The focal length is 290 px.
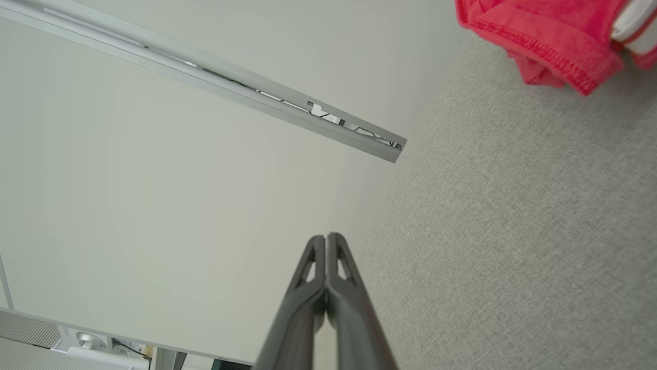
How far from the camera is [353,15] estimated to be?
629mm

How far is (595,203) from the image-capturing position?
0.15 meters

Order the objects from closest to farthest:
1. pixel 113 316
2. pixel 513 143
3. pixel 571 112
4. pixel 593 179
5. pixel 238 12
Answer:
1. pixel 593 179
2. pixel 571 112
3. pixel 513 143
4. pixel 238 12
5. pixel 113 316

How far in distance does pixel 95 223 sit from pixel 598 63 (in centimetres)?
106.2

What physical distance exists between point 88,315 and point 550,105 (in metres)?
1.37

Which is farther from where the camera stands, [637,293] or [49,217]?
[49,217]

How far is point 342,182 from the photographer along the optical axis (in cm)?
78.8

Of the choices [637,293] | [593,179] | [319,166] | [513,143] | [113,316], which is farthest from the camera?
[113,316]

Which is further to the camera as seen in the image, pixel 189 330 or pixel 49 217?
pixel 189 330

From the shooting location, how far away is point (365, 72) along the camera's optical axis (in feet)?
2.23

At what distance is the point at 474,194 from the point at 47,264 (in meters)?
1.23

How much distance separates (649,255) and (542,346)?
0.216ft

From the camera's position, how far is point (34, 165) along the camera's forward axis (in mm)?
730

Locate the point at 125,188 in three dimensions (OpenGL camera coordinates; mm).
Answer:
(-549, -8, -773)

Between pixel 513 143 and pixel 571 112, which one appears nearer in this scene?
pixel 571 112

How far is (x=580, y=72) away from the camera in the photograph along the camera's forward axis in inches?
5.33

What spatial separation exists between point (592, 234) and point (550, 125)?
0.08 m

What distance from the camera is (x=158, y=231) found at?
2.738 feet

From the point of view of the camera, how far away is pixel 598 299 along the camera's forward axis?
13.2cm

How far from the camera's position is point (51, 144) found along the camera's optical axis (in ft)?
2.33

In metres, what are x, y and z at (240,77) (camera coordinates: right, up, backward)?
(-0.201, 0.240, -0.679)

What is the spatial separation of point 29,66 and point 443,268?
0.91 m

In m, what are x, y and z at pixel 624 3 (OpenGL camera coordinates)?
(0.124, 0.076, -0.124)
